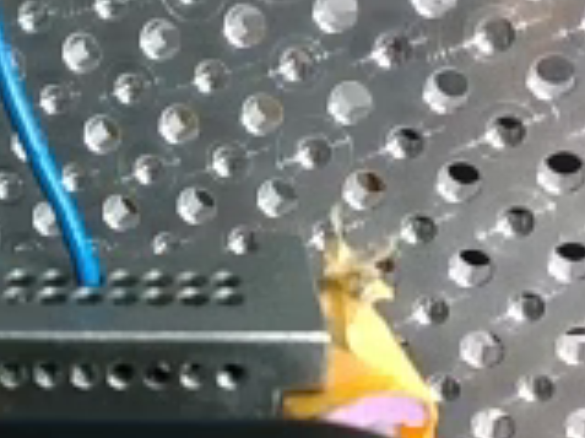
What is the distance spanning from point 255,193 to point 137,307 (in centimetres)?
13.8

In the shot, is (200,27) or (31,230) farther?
(31,230)

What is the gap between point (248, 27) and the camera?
24.3 centimetres

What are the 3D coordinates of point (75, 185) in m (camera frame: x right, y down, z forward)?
(-0.053, -0.008, 0.269)

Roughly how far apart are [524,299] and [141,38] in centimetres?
10.3

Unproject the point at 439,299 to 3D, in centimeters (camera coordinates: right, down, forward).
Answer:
(3.3, 1.8, 25.8)

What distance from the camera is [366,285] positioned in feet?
0.44

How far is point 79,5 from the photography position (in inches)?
9.82

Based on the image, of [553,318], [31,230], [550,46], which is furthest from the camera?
[31,230]

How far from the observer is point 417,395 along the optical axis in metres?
0.12

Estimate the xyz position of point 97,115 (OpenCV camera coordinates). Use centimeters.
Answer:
(-4.6, -2.5, 25.9)

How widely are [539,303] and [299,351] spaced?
0.14 meters

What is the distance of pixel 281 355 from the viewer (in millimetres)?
118

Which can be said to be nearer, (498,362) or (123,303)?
(123,303)

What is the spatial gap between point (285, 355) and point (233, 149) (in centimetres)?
14.0

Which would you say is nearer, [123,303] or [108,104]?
[123,303]

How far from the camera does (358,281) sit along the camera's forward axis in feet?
0.44

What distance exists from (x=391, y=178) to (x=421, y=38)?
3.2 cm

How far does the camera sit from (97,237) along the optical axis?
27.2 cm

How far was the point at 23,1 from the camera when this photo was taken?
252 millimetres

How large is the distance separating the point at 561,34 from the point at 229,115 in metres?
0.07

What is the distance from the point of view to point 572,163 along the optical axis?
242 mm

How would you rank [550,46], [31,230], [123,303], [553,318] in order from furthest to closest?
[31,230]
[553,318]
[550,46]
[123,303]
